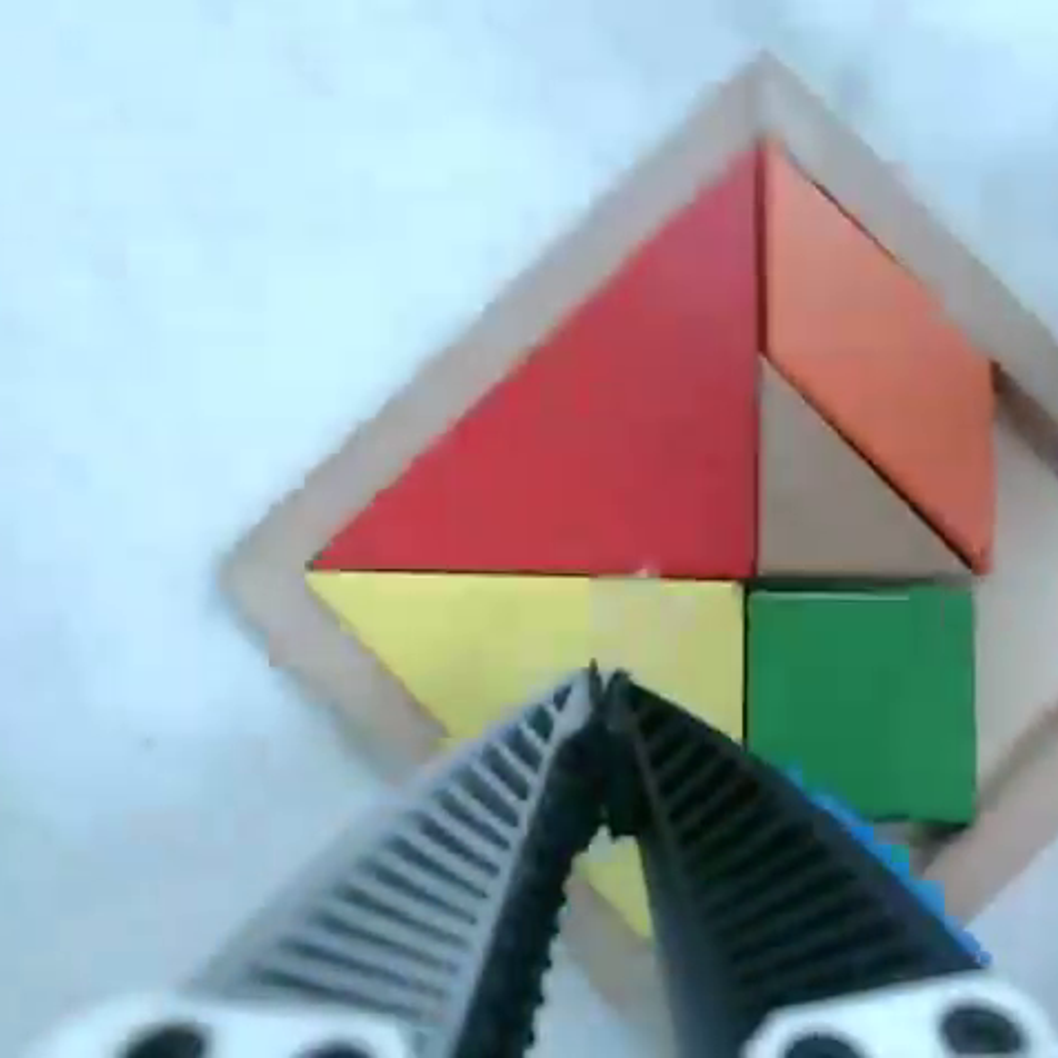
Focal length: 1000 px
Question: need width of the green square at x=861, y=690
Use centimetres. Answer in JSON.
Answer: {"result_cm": 3.4}

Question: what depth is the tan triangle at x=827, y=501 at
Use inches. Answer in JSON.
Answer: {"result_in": 5.9}

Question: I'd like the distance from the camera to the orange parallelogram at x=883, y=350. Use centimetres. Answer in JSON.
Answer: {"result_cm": 15.1}

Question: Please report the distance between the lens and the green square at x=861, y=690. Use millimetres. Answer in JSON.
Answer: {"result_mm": 149}

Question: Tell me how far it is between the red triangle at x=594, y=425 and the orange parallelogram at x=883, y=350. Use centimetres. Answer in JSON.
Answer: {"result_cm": 4.5}

